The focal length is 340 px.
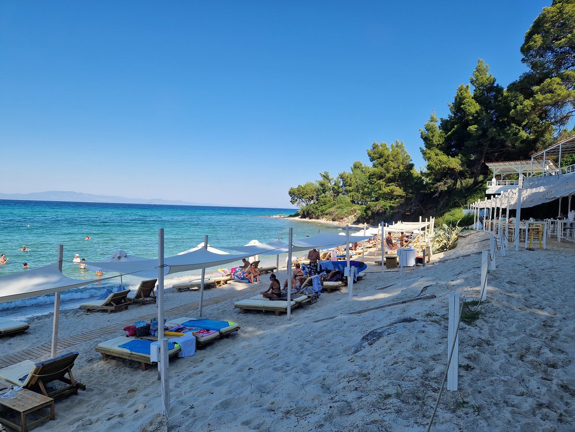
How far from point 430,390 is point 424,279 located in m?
5.76

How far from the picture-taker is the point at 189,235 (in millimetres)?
38375

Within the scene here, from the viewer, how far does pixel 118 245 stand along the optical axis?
90.7 ft

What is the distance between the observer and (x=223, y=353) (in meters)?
5.78

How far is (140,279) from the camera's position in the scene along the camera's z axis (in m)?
15.8

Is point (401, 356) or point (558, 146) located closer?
point (401, 356)

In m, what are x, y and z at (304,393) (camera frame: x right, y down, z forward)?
(0.17, 1.82, 3.45)

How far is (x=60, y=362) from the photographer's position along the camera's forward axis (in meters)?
4.69

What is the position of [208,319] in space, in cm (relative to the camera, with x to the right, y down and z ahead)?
(-180, 235, 764)

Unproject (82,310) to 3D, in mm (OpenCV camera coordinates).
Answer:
(-6248, 2872, 10250)

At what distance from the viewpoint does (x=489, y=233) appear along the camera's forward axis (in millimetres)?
16234

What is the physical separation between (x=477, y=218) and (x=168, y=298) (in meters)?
20.8

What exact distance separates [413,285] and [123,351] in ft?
20.2

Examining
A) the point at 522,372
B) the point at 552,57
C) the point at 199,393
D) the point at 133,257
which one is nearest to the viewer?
the point at 522,372

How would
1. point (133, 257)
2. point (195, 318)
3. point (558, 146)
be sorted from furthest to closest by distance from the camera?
point (558, 146) > point (133, 257) > point (195, 318)

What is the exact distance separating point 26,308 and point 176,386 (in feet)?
30.4

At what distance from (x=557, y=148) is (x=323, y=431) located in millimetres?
22137

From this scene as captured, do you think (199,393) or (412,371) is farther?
(199,393)

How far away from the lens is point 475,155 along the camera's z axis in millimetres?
30047

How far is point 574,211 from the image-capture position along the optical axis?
13.1 metres

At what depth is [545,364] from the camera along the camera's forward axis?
3.49 m

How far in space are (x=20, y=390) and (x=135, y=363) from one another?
5.50 feet
